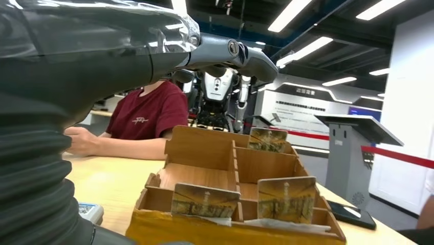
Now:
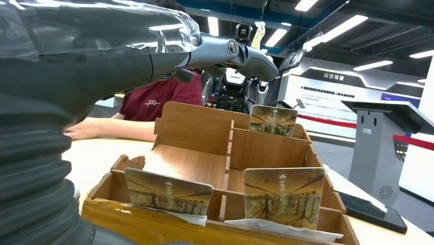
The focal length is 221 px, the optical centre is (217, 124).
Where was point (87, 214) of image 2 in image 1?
[136, 223]
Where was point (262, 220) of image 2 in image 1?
[271, 219]
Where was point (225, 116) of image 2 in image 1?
[226, 136]
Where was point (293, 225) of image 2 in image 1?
[294, 222]
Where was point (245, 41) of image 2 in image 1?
hidden
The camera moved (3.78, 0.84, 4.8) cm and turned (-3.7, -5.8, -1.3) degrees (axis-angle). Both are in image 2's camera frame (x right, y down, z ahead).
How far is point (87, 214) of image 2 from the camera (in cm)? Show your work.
In image 1: (136, 223)
Lens distortion: small
With the camera's turn undone = (136, 223) rotated by (3.7, 5.8, 1.3) degrees = (160, 202)
Parallax in x = 160 - 87 = 73 px
Pixels from centre = 160 - 217 = -57 px
Depth = (focal length * move right - pixels from centre * move ahead) / parallax = (221 * 3.78 - (-57) * 4.8) / 73 = (835.38 - (-273.6)) / 73 = 1108.98 / 73 = 15.2 cm
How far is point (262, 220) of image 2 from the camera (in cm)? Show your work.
In image 1: (271, 219)
Lens distortion: small
With the camera's turn undone = (271, 219) rotated by (3.7, 5.8, 1.3) degrees = (292, 206)
Parallax in x = 292 - 262 = 30 px
Pixels from centre = 292 - 217 = 75 px
Depth = (focal length * move right - pixels from centre * move ahead) / parallax = (221 * 3.78 - 75 * 4.8) / 30 = (835.38 - 360) / 30 = 475.38 / 30 = 15.8 cm
